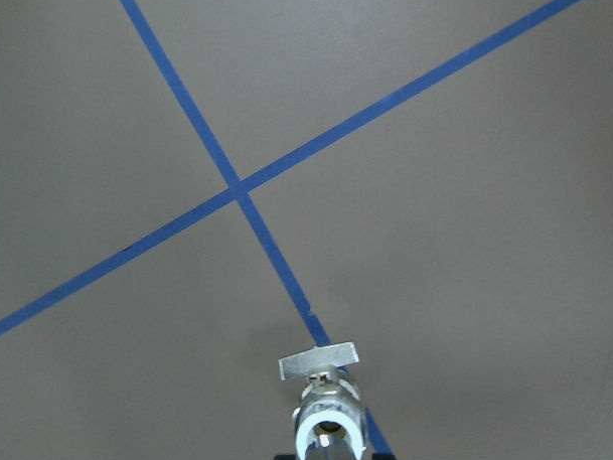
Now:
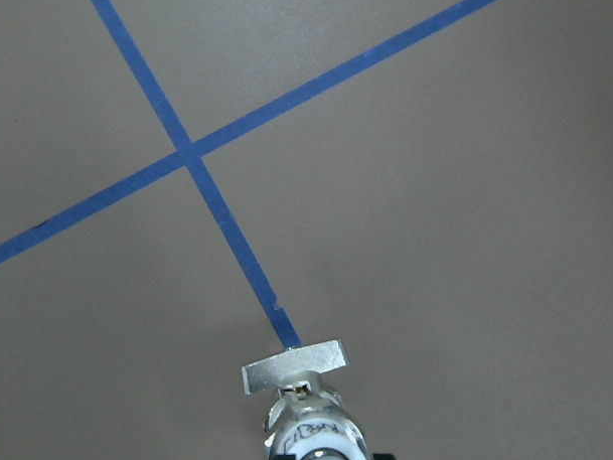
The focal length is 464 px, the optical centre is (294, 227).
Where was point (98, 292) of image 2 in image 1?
[172, 301]
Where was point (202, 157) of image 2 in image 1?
[249, 192]
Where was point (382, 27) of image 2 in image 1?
[398, 76]
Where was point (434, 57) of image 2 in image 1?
[443, 101]
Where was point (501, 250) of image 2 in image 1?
[499, 267]
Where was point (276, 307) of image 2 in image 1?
[310, 313]
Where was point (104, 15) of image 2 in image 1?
[168, 77]
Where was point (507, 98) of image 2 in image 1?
[508, 134]
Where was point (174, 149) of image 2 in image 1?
[226, 186]
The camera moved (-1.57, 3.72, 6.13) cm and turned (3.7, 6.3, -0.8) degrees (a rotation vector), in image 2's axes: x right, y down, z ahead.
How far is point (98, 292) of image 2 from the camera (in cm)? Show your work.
Same point in image 1: (172, 301)
Lens distortion: small
Corrected for the turn = (172, 301) rotated by (-3.7, -6.3, 0.8) degrees = (112, 333)
Disparity in y = 333 - 292 = 41 px
Pixels from centre = 333 - 227 = 106 px
Depth = (focal length * move down - pixels from centre * move ahead) / disparity = (464 * 3.72 - 106 * 6.13) / 41 = (1726.08 - 649.78) / 41 = 1076.3 / 41 = 26.3 cm
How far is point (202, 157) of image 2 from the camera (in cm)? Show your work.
Same point in image 1: (249, 192)
Lens distortion: small
Corrected for the turn = (249, 192) rotated by (-3.7, -6.3, 0.8) degrees = (197, 221)
Disparity in y = 221 - 157 = 64 px
Pixels from centre = 221 - 227 = -6 px
Depth = (focal length * move down - pixels from centre * move ahead) / disparity = (464 * 3.72 - (-6) * 6.13) / 64 = (1726.08 - (-36.78)) / 64 = 1762.86 / 64 = 27.5 cm
